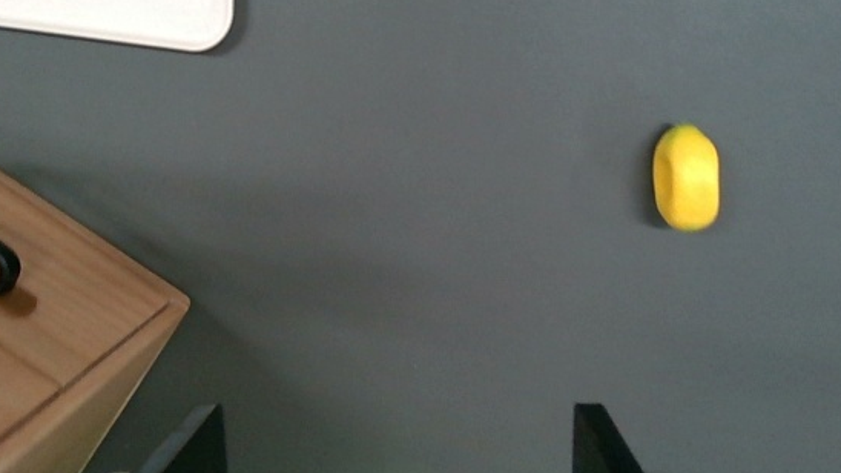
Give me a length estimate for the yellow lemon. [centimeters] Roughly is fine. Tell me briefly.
close to 8 centimetres
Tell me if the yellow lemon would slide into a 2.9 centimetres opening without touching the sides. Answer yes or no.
No.
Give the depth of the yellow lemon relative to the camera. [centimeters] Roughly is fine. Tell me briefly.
Estimated at 44 centimetres.
